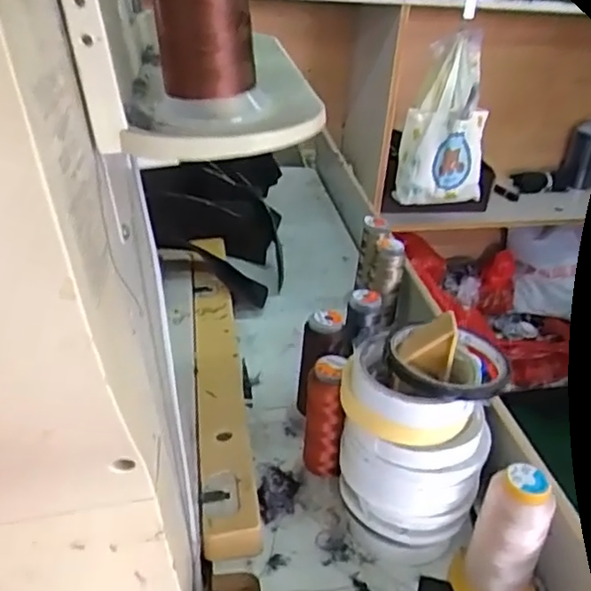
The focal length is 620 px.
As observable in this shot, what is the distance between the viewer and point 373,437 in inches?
17.33

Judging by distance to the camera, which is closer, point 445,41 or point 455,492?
point 455,492

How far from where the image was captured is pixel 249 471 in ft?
1.748

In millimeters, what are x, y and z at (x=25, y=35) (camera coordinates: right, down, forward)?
(-95, -92, 220)

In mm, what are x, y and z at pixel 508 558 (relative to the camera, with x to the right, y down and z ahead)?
(151, 187, 442)

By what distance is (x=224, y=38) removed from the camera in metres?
0.295

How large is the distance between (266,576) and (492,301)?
152.0 cm

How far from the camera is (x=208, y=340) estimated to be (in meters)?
0.702

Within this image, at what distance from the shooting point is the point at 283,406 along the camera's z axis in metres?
0.650

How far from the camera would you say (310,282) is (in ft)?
2.931

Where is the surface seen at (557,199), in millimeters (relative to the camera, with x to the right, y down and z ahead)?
(720, -265, 1711)

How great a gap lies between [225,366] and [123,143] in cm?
39.1

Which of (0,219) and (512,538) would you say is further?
(512,538)

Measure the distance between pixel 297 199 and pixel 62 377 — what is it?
3.098 ft

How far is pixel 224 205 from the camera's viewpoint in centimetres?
92.5

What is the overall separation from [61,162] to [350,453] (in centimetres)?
31.1

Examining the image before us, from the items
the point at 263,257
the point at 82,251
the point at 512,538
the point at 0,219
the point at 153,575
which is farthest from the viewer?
the point at 263,257

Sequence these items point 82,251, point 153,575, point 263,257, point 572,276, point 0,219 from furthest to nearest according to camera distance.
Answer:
point 572,276, point 263,257, point 153,575, point 82,251, point 0,219

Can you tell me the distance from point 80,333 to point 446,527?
34.3cm

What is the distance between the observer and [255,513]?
0.492m

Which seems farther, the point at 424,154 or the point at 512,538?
the point at 424,154

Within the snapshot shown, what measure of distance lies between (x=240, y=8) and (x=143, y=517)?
0.277m

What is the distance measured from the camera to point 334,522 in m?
0.523
